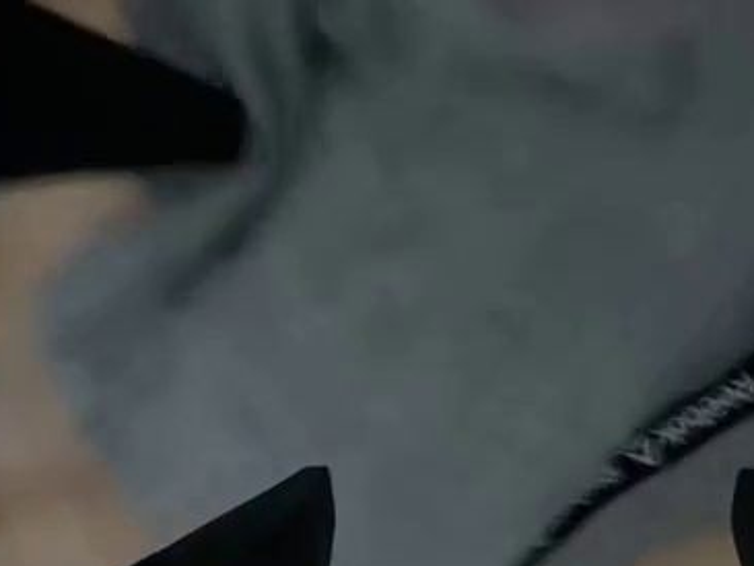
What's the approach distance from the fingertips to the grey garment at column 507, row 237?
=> The grey garment at column 507, row 237: 0.081 meters.
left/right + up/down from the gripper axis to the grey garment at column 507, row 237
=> About 0.002 meters left and 0.027 meters up.
